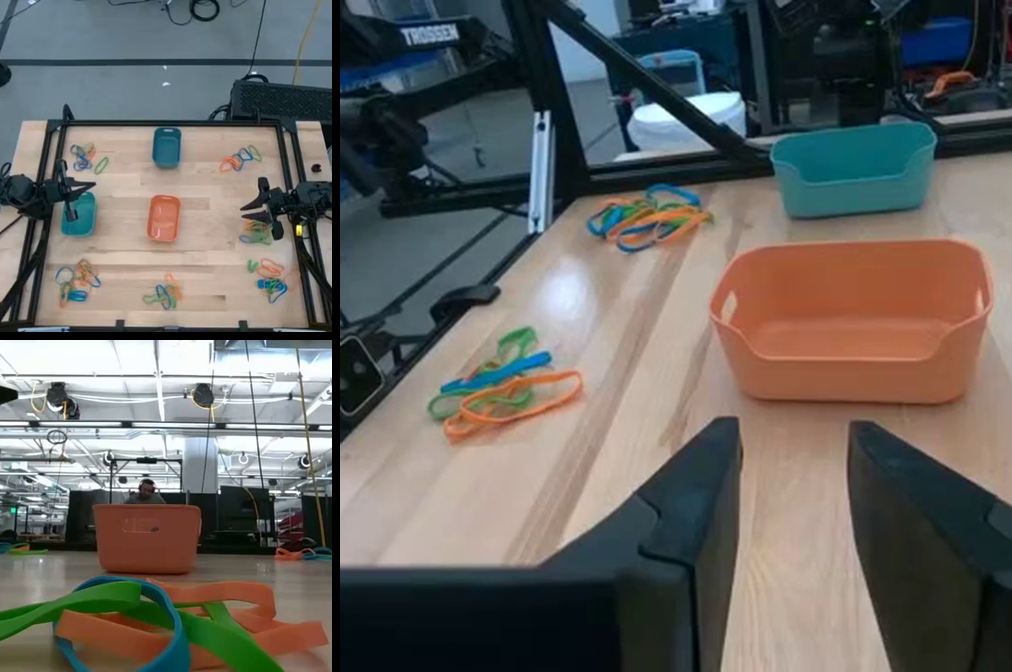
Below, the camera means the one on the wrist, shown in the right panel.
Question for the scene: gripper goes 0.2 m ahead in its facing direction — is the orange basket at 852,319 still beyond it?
Yes.
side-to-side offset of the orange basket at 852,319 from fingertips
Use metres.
Right 0.063 m.
